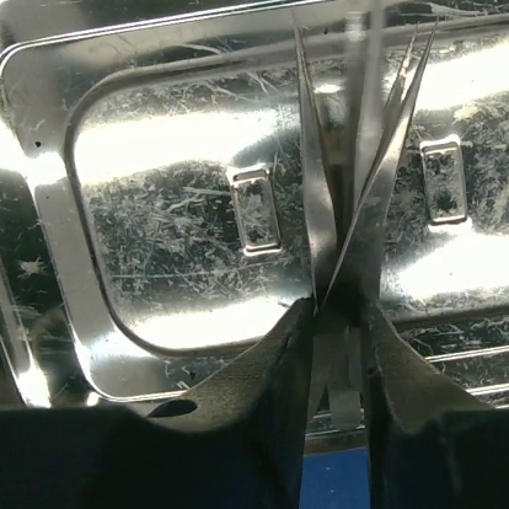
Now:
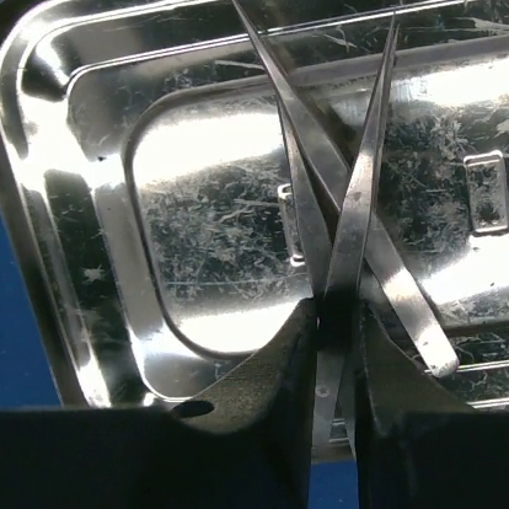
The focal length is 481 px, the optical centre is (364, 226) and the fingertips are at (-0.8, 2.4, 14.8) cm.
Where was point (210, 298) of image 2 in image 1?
[159, 292]
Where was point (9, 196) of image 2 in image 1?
out of view
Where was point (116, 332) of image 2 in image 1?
[56, 329]
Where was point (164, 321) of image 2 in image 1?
[109, 316]
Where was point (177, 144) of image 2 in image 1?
[122, 129]
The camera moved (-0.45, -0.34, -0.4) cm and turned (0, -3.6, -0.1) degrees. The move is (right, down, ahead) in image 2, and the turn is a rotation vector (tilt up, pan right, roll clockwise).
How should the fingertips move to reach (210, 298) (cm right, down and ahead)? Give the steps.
Match in image 1: (159, 292)
Lens distortion: small, but the parallax is too slight for a reliable depth
Depth ≈ 16.4 cm
Right of the camera = (x - centre x) * depth / focal length = (210 - 364) * 16.4 / 481 = -5.3 cm
Down from the camera = (y - centre y) * depth / focal length = (298 - 226) * 16.4 / 481 = 2.5 cm
Offset = (right, down, depth) - fingertips = (-5.3, 2.5, 16.4) - (-0.8, 2.4, 14.8) = (-4.5, 0.1, 1.6) cm
Between the fingers? maybe
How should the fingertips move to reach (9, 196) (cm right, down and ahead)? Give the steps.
Match in image 1: out of view, so can't triangulate
Depth ≈ 15.5 cm
Right of the camera ≈ -11.6 cm
Down from the camera ≈ -1.0 cm
Offset = (right, down, depth) - fingertips = (-11.6, -1.0, 15.5) - (-0.8, 2.4, 14.8) = (-10.8, -3.4, 0.7) cm
Between the fingers? no
